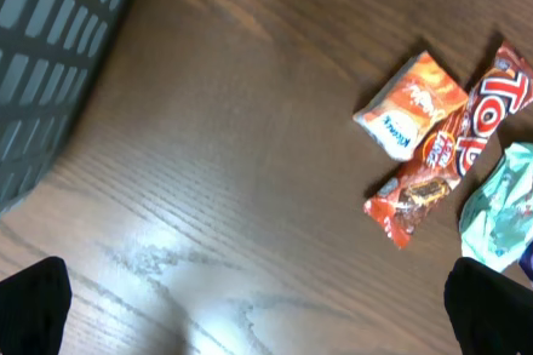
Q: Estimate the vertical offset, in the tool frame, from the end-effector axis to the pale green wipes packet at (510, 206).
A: 109 millimeters down
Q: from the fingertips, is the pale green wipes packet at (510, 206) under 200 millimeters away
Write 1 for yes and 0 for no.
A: 0
